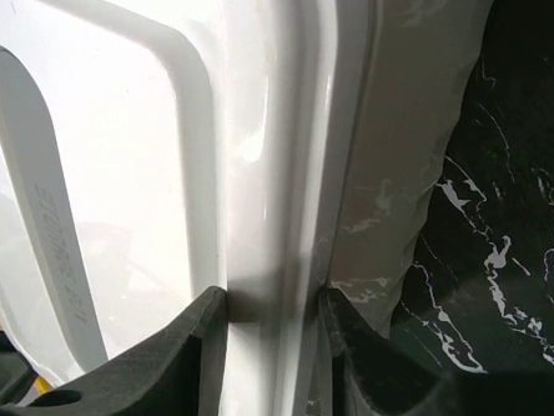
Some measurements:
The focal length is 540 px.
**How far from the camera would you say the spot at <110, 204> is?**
6.8 in

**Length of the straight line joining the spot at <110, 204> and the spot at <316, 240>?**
2.9 in

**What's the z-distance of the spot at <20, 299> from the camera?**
11.4 in

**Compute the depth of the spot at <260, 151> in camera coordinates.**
4.6 in

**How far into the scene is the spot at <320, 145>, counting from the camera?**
4.6 in

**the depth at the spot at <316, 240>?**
5.1 in

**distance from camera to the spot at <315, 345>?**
6.1 in

